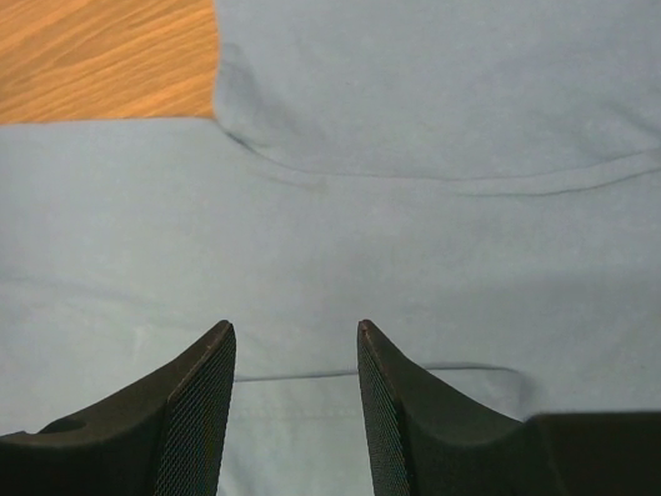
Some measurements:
**Quick one: depth of pixel (607, 382), in cm?**
22.1 cm.

**Quick one: depth of pixel (592, 300), in cm?**
22.3 cm.

**Quick one: depth of pixel (530, 158), in cm?**
23.3 cm.

